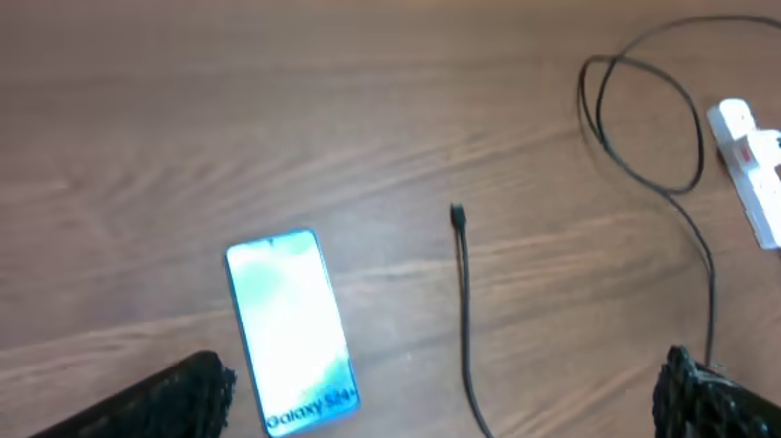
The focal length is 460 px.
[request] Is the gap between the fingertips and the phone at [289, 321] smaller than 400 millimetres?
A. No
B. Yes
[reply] B
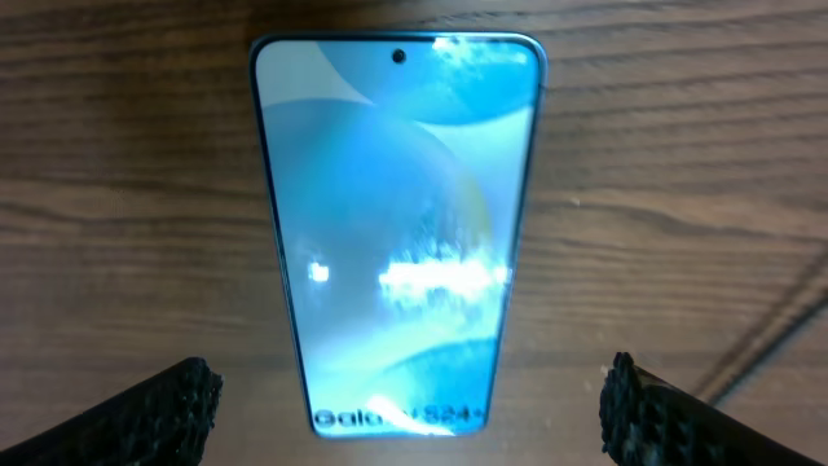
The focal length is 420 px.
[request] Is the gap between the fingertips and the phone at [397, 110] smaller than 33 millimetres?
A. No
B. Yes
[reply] A
